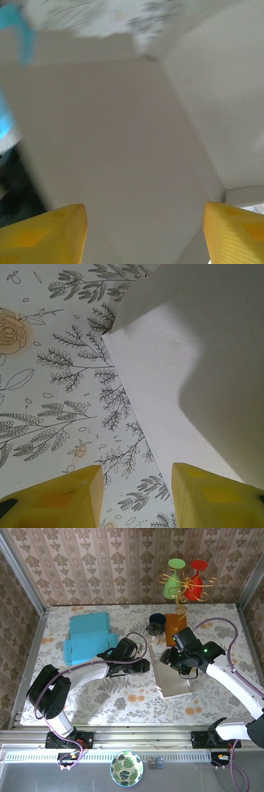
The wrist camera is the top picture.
forward gap from fingertips along the tool axis to the box @ (119, 137) = 0.090 metres.
the box @ (119, 137) left/right of gripper = Left.
